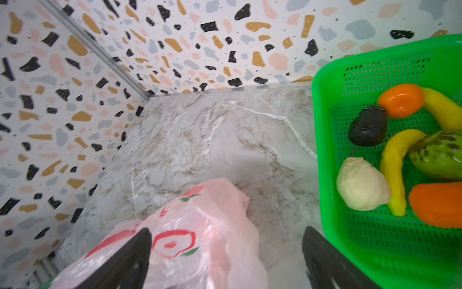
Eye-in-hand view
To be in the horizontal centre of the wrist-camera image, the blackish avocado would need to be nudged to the left.
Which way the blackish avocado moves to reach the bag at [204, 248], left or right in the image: left.
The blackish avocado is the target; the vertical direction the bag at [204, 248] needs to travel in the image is up.
